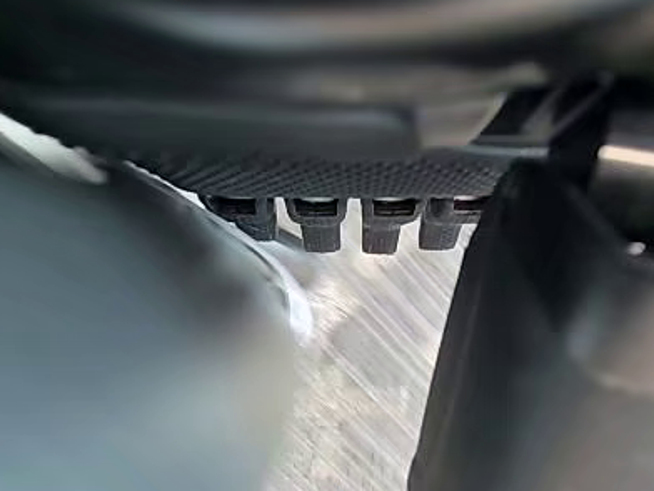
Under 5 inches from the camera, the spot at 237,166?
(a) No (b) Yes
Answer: b
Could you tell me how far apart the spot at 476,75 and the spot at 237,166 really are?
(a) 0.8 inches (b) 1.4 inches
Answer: b
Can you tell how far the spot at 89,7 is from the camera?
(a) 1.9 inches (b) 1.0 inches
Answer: a
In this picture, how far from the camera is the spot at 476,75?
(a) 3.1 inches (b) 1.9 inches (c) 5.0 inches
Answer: b
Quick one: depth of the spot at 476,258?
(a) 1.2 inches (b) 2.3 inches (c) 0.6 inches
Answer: b
